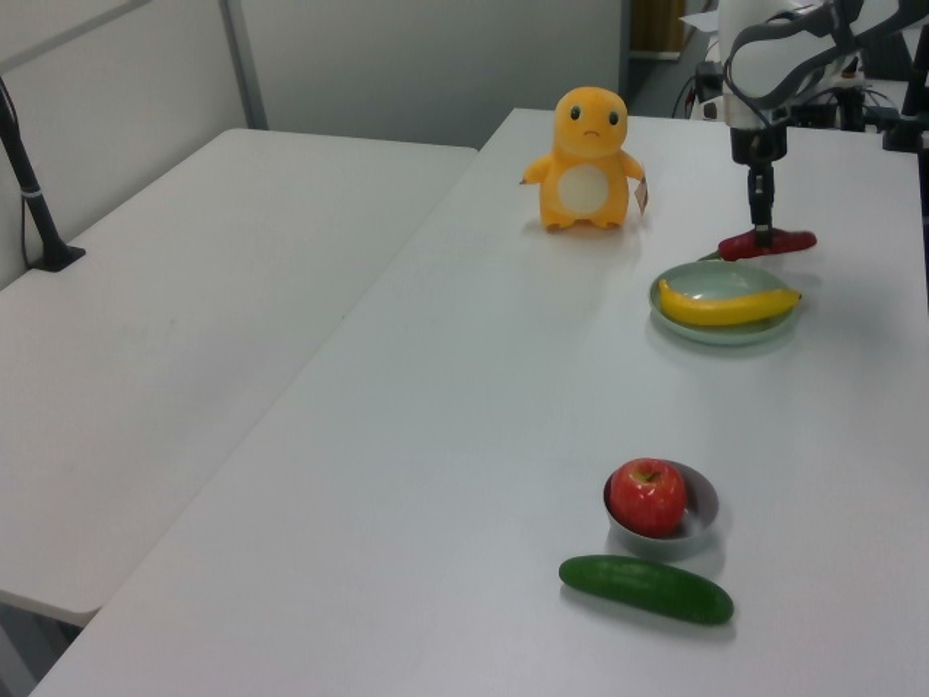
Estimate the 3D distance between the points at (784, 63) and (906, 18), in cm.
13.8
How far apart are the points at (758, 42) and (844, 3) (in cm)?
10.6
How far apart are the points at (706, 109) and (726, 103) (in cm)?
5.9
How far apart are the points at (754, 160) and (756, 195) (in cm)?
5.0
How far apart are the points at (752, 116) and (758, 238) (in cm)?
18.6
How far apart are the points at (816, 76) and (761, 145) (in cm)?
15.3
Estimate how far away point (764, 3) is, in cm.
113.2
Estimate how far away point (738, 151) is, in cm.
124.6
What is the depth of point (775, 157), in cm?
123.0
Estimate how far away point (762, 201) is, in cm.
123.1
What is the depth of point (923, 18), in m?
0.938
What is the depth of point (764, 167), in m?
1.234
